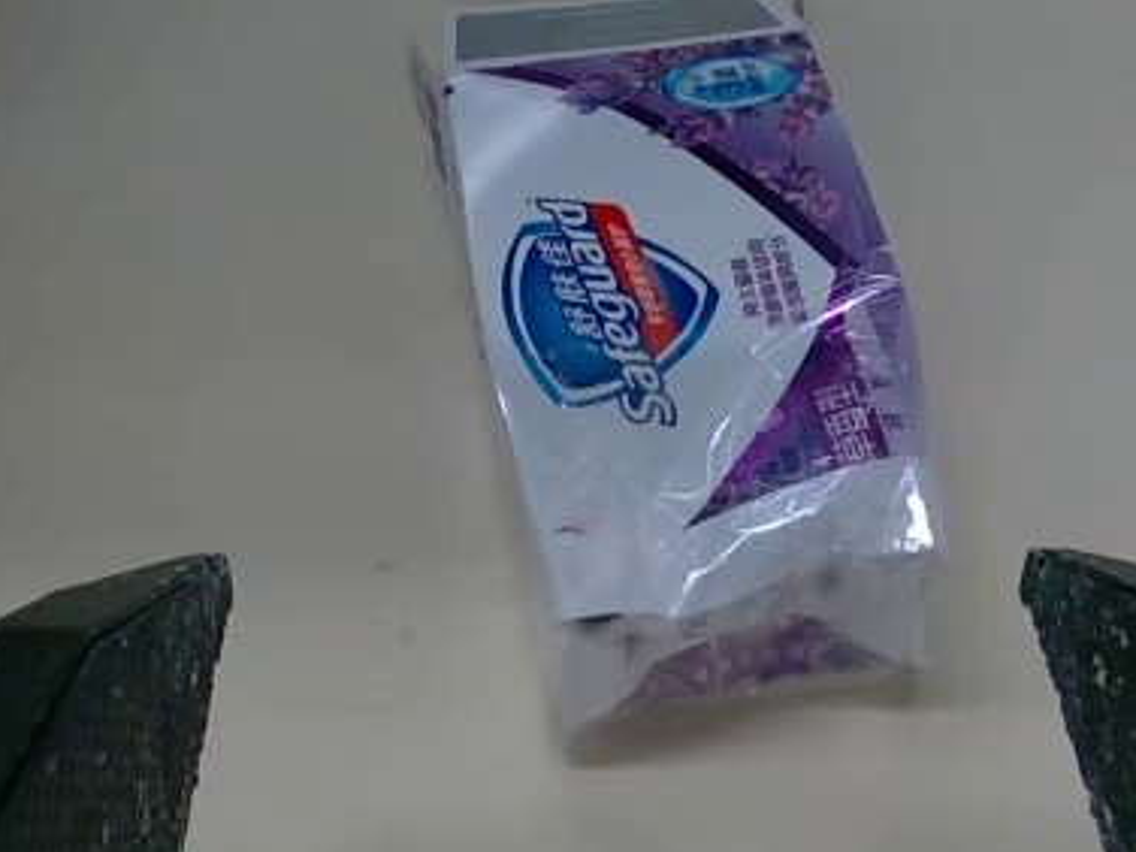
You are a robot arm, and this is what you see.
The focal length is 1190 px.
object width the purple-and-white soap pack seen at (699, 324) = 6 cm.
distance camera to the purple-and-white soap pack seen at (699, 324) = 16 cm.
